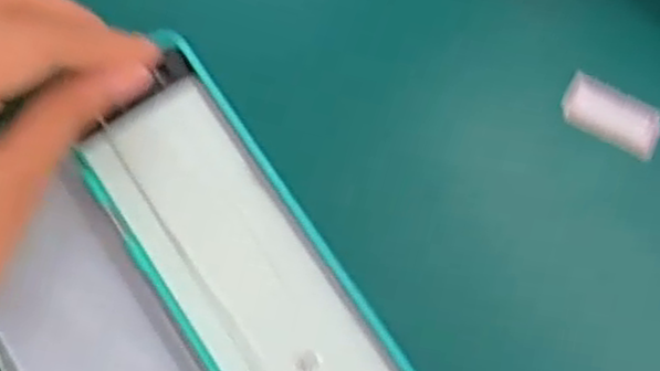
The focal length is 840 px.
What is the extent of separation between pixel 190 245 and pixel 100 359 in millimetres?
49

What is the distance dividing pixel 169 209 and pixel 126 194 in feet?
0.053

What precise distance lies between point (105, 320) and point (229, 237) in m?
0.051

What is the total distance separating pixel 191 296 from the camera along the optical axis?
287mm

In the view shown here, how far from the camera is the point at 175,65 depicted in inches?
11.98

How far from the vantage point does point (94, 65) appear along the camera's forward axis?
261mm

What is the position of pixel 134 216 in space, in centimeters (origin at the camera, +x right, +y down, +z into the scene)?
(-6.9, 1.1, 29.2)

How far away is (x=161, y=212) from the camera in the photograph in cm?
29.4

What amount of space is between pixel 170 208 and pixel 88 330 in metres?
0.051

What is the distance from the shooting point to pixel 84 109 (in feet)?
0.881

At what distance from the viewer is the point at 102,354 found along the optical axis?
279 mm

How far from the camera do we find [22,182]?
25.6 centimetres

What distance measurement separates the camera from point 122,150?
0.972 ft

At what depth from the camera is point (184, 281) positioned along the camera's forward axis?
0.289 meters

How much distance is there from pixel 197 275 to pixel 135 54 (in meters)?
0.079

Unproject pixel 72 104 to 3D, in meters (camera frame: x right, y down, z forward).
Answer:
(-0.082, -0.026, 0.262)

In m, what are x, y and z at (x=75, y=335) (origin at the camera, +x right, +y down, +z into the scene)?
(-0.087, 0.051, 0.280)
